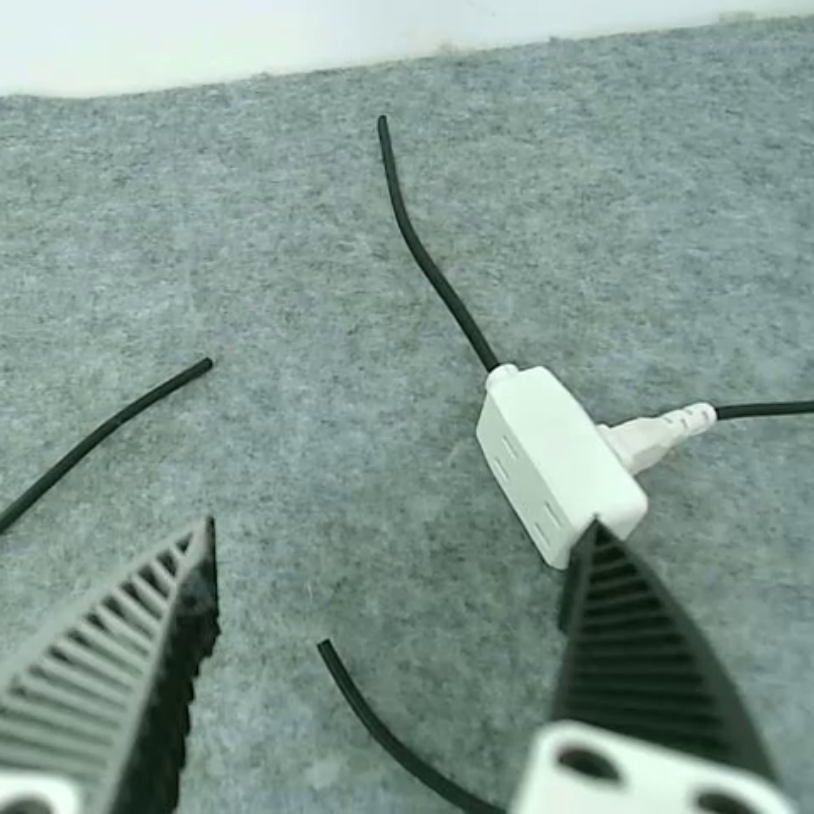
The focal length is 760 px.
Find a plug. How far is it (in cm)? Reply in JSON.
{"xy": [563, 479], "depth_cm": 19.0}
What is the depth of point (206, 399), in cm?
24.3
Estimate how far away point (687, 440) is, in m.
0.225
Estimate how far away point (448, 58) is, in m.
0.319
